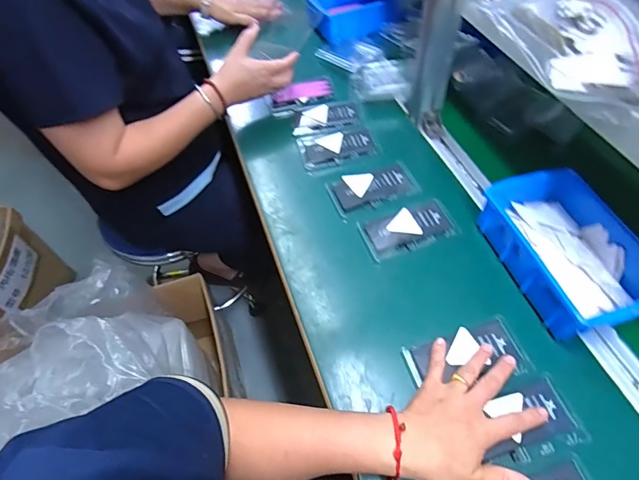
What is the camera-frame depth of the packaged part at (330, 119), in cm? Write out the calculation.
Edges: (292, 127), (358, 111)
Actual size parallel to the image plane ≈ 11.6 cm
Size in pixels = √((358 - 292)² + (127 - 111)²) = 68 px
Focal length ≈ 400 px
Distance from the camera = focal length × actual size / size in pixels = 400 × 11.6 / 68 = 68.2 cm
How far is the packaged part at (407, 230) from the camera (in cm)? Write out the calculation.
Edges: (366, 245), (446, 213)
Actual size parallel to the image plane ≈ 11.9 cm
Size in pixels = √((446 - 366)² + (245 - 213)²) = 86 px
Distance from the camera = focal length × actual size / size in pixels = 400 × 11.9 / 86 = 55.3 cm
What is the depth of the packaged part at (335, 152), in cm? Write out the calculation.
Edges: (301, 156), (374, 143)
Actual size parallel to the image plane ≈ 12.0 cm
Size in pixels = √((374 - 301)² + (156 - 143)²) = 74 px
Distance from the camera = focal length × actual size / size in pixels = 400 × 12.0 / 74 = 64.9 cm
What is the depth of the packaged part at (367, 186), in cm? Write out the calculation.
Edges: (333, 200), (410, 176)
Actual size parallel to the image plane ≈ 12.0 cm
Size in pixels = √((410 - 333)² + (200 - 176)²) = 81 px
Distance from the camera = focal length × actual size / size in pixels = 400 × 12.0 / 81 = 59.3 cm
